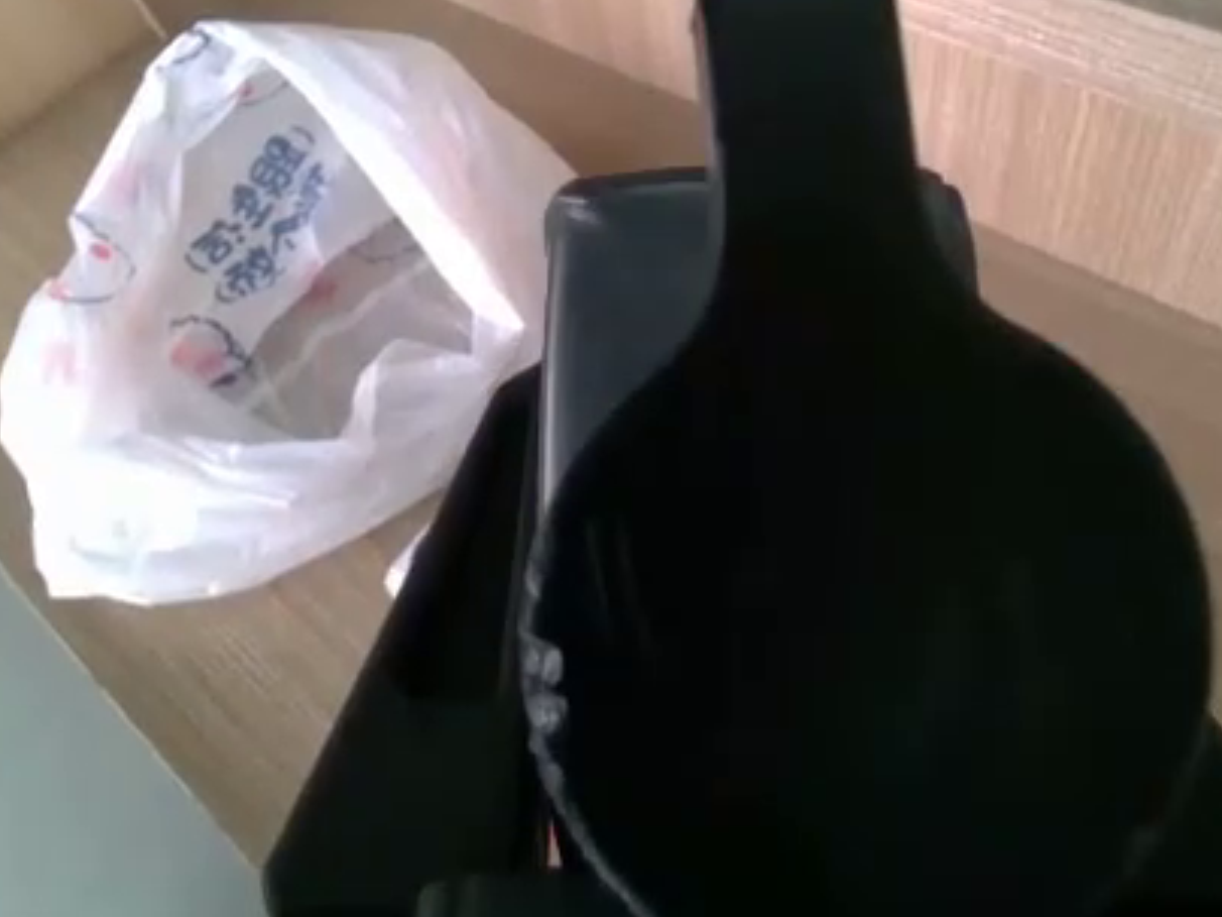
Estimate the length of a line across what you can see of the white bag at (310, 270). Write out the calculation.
True size ≈ 30.0 cm
Opposite edges: (147, 599), (424, 44)
Apparent size = √((424 - 147)² + (599 - 44)²) = 620 px
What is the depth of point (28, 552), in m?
0.527
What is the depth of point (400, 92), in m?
0.478
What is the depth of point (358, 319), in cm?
57.5
